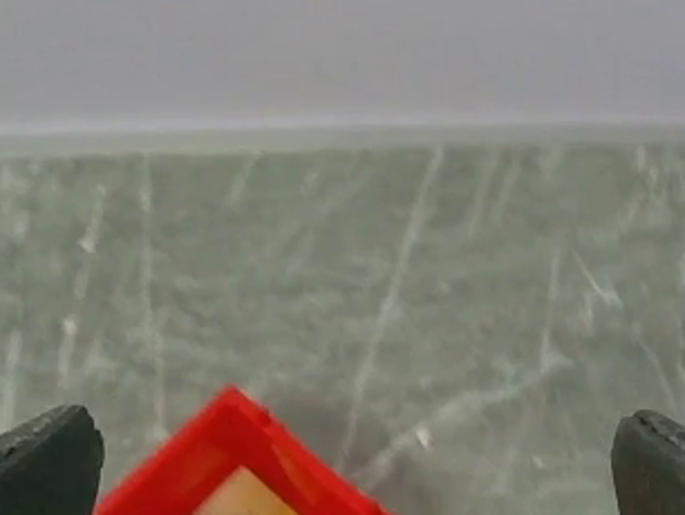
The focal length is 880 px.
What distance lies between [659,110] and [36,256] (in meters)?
0.50

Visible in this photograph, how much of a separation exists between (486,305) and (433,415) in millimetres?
95

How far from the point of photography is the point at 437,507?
1.821 feet

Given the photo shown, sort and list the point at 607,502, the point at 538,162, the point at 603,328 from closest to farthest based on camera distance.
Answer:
1. the point at 607,502
2. the point at 603,328
3. the point at 538,162

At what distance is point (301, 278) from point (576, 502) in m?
0.26

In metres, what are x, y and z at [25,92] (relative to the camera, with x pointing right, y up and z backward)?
(-0.253, 0.131, -0.727)

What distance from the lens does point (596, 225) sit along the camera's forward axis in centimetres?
66.8

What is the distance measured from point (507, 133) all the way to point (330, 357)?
0.797 ft

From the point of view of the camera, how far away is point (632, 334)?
24.11 inches

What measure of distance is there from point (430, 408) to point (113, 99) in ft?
1.18

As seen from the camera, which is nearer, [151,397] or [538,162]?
[151,397]

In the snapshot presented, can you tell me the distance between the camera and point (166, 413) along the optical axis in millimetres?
611

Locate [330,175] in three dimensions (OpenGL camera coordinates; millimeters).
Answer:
(-9, 65, -716)

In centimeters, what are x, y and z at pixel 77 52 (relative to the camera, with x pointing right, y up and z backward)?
(-20.0, 15.4, -68.8)

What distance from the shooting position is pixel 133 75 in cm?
70.2

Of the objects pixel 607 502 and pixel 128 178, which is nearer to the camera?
pixel 607 502

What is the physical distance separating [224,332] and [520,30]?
0.30 m

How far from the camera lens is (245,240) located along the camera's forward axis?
68.8 centimetres

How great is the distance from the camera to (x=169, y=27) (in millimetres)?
660

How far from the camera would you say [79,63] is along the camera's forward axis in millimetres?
697

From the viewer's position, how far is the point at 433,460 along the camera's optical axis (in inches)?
22.58

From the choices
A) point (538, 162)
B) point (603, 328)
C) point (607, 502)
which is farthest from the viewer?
point (538, 162)
